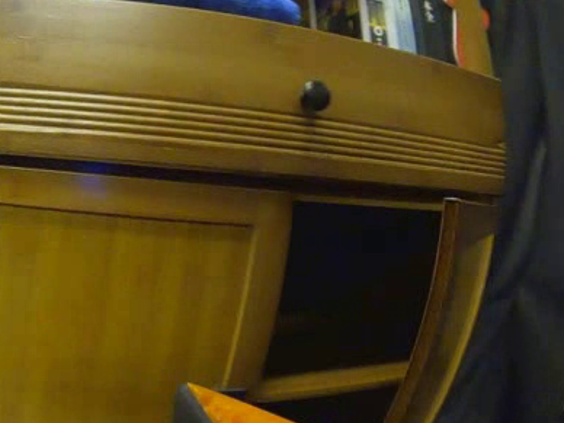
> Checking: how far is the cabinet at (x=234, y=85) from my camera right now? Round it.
36 cm
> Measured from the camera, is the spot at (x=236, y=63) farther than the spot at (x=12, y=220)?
yes
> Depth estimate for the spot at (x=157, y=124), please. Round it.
33 cm
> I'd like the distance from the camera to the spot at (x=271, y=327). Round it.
41 cm
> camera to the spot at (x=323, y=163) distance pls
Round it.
39 cm
